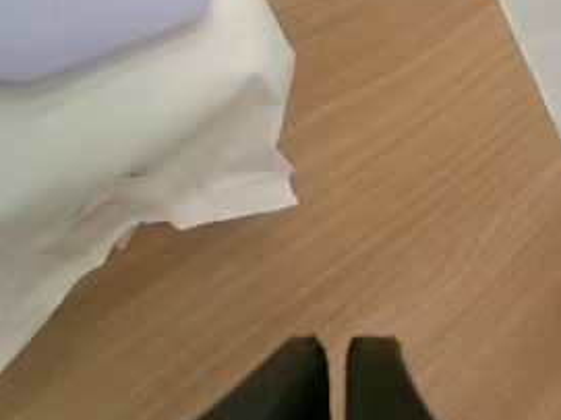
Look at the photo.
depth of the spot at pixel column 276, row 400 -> Roughly 9.7 centimetres.
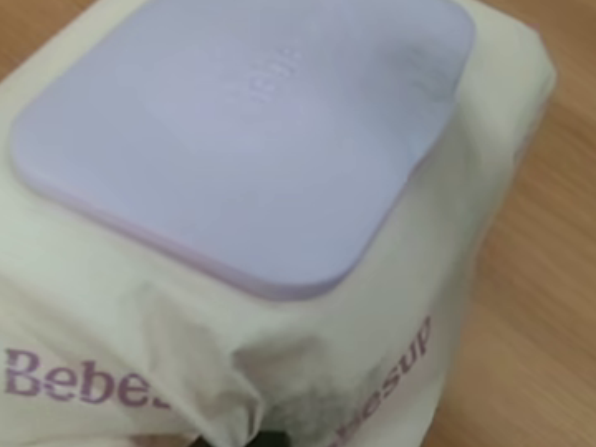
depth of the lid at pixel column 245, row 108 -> Roughly 13.3 centimetres.
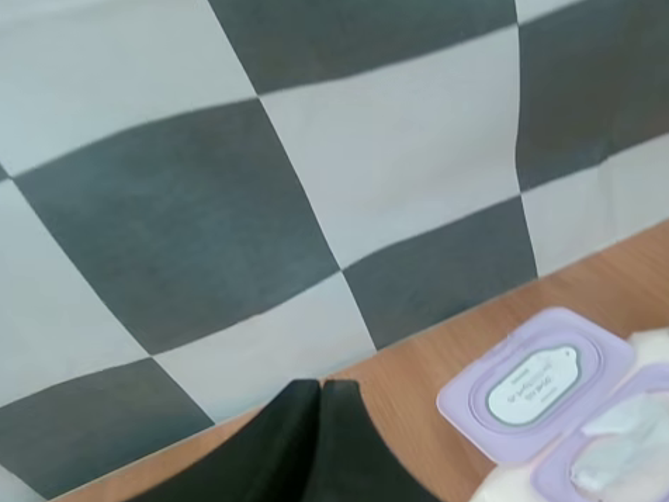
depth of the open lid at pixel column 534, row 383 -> Roughly 30.7 centimetres.
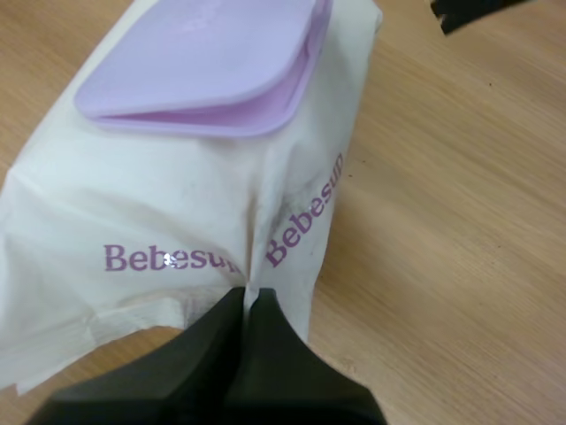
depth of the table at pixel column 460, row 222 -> Roughly 21.1 centimetres.
